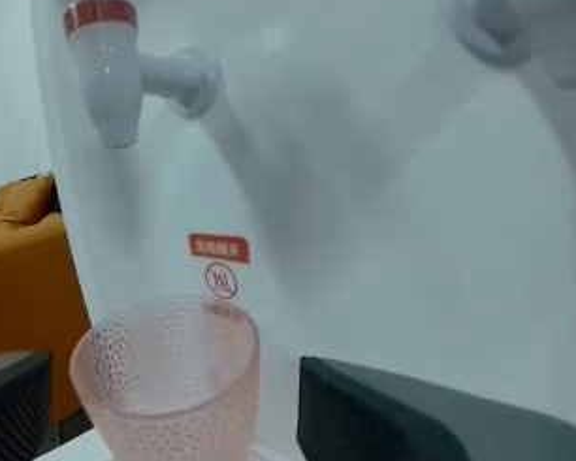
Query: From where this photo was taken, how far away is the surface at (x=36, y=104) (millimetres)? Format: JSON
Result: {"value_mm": 863}
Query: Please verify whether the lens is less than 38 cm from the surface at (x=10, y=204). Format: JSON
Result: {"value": false}
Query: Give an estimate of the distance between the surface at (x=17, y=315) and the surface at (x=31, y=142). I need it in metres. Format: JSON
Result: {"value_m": 1.240}
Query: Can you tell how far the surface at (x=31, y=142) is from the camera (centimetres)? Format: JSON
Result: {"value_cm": 98.0}
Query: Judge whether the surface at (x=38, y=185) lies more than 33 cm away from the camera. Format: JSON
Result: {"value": true}
